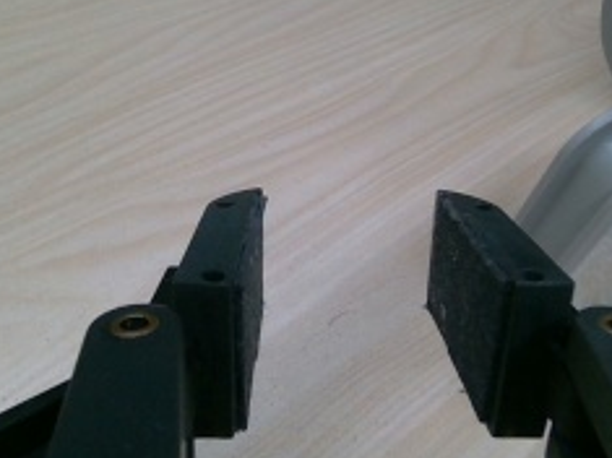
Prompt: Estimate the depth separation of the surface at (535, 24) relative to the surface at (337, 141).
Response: 0.093 metres

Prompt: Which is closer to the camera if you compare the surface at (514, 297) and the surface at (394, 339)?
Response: the surface at (514, 297)

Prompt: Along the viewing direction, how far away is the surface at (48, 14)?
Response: 0.303 metres

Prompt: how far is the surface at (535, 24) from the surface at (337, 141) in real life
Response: 0.182 metres

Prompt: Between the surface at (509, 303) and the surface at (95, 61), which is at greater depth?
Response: the surface at (95, 61)

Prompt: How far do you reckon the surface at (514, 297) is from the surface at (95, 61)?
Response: 0.259 metres

